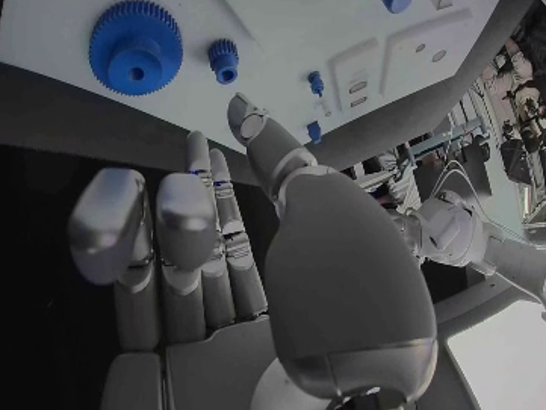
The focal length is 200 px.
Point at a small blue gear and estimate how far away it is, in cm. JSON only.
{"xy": [223, 53], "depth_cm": 12.6}
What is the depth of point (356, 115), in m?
0.31
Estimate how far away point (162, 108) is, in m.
0.17
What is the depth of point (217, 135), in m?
0.25
